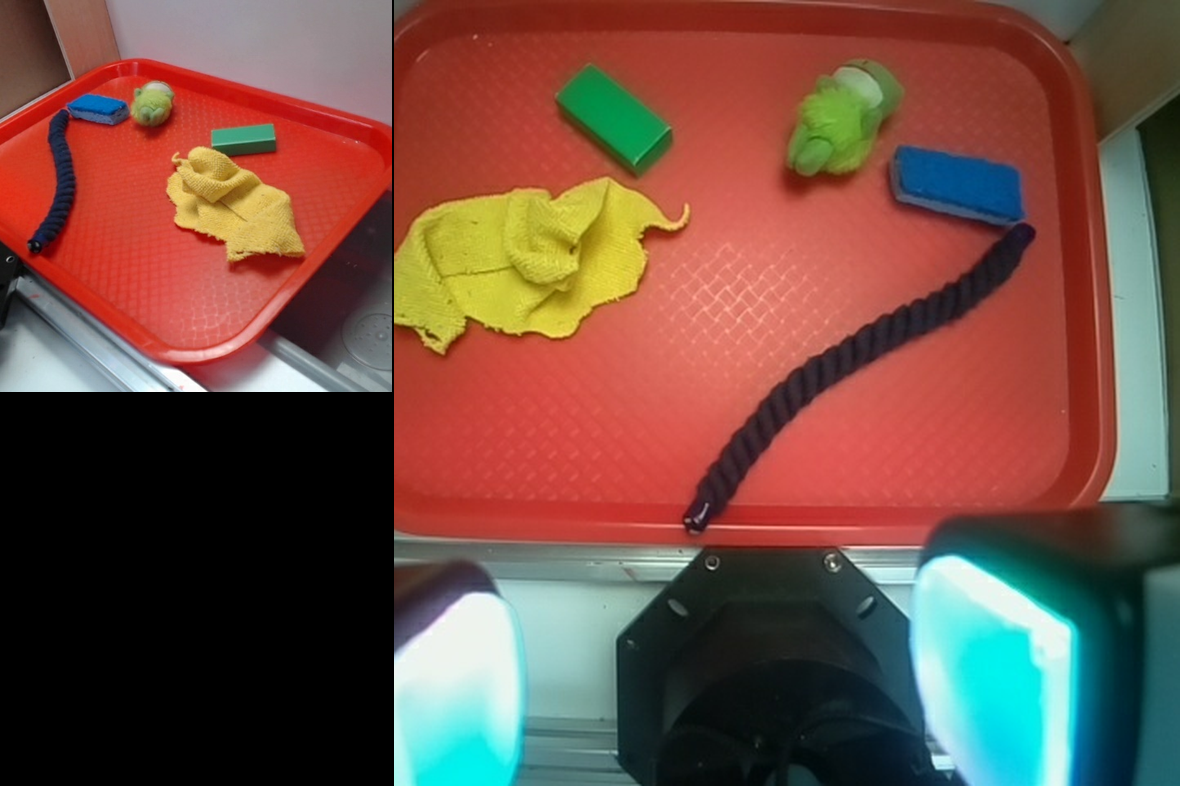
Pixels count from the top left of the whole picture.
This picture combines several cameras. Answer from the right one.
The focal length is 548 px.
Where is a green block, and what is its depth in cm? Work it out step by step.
Position in the image: (616, 118)
Edges: (569, 82), (660, 156)
Apparent span = √((660 − 569)² + (156 − 82)²) = 117 px
Physical span ≈ 6.3 cm
Distance = focal length × physical span ÷ apparent span = 548 × 6.3 ÷ 117 = 29.5 cm
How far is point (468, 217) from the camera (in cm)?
27.0
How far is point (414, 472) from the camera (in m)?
0.271
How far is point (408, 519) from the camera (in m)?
0.259
